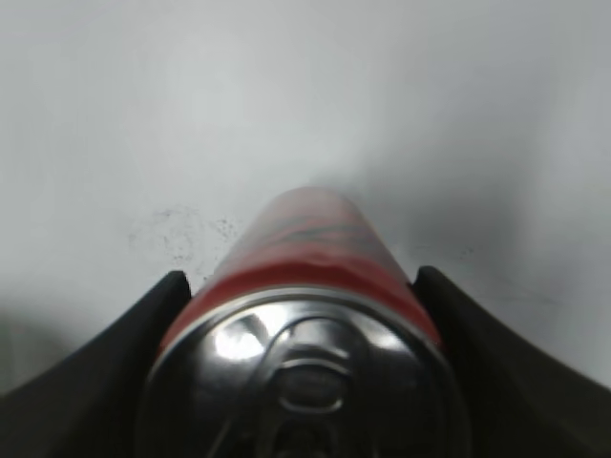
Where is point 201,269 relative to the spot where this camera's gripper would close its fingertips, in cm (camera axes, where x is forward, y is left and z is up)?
(14.2, 5.8, -0.7)

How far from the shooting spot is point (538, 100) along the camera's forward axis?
0.239 meters

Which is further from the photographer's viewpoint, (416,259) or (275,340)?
(416,259)

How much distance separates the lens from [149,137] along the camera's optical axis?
0.816 feet

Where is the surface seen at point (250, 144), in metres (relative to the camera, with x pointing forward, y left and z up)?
(0.248, 0.030, 0.036)

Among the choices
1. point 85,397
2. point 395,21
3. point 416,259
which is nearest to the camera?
point 85,397

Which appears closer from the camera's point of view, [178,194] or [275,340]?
[275,340]

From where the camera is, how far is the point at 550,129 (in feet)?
0.793

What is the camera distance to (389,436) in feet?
0.253

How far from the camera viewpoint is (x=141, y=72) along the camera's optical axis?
0.792 ft

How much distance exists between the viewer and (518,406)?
0.064 metres

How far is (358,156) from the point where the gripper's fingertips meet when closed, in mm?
141

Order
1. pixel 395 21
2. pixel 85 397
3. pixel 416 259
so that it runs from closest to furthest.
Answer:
pixel 85 397, pixel 395 21, pixel 416 259

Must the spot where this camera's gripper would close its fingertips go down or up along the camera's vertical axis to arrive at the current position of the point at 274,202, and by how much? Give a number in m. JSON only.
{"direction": "up", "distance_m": 0.030}

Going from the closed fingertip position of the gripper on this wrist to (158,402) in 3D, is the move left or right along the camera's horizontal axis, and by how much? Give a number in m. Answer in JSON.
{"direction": "left", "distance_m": 0.025}

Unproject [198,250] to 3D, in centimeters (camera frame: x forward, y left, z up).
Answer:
(26.1, 6.1, -2.2)

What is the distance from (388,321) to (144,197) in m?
0.207

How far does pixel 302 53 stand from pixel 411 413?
197 millimetres

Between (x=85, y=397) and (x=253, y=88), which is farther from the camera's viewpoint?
(x=253, y=88)

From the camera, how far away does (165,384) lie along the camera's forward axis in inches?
3.19

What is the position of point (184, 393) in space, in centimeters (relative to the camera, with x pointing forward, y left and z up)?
(8.0, 2.1, -3.1)

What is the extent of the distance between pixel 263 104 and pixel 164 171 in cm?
6.5

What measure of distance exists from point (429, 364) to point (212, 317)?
37 millimetres

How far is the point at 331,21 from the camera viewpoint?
234 millimetres

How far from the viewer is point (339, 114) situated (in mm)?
243

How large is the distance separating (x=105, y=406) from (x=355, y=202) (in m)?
0.193

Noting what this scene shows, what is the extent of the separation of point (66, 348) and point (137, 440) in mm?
225
